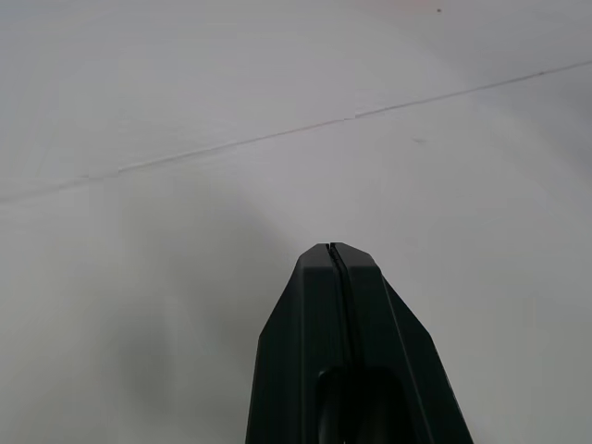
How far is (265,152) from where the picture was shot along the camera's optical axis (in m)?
0.222

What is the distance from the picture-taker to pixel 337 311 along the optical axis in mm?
65

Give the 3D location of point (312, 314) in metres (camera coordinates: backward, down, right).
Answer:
(-0.063, 0.016, 0.003)

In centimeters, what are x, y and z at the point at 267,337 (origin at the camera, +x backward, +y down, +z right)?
(-6.3, 2.0, -0.5)

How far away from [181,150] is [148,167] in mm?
23

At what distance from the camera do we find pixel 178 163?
21.0 cm

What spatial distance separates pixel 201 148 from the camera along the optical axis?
0.220m

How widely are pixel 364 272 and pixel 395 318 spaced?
0.011 m

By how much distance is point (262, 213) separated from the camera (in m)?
0.187

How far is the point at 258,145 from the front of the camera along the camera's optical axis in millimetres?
226

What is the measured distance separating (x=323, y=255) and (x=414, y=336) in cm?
2.7

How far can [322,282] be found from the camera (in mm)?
70

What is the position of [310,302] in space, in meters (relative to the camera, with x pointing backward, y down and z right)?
(-0.065, 0.014, 0.003)

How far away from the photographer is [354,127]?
9.67 inches

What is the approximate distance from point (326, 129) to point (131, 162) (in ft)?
0.402

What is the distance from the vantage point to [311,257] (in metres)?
0.081
